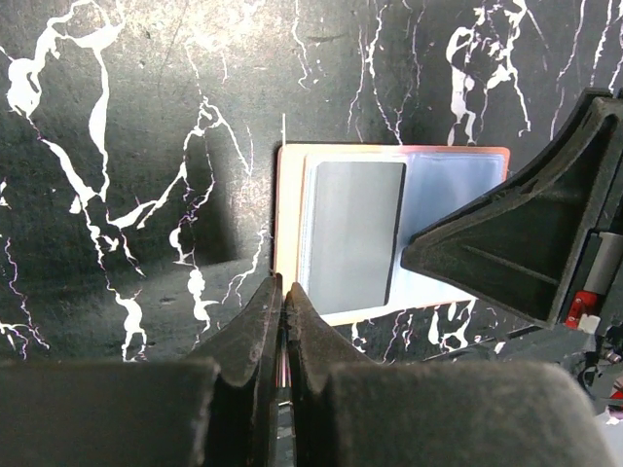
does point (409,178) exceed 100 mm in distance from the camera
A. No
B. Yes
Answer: B.
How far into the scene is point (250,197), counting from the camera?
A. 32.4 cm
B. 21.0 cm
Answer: B.
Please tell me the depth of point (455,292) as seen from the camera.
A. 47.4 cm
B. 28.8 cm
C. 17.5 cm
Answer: B.
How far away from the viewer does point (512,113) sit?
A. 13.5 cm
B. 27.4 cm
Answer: B.
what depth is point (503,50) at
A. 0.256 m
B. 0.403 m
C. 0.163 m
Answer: A.
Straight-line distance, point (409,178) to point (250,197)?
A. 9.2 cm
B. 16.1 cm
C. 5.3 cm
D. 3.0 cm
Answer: A.
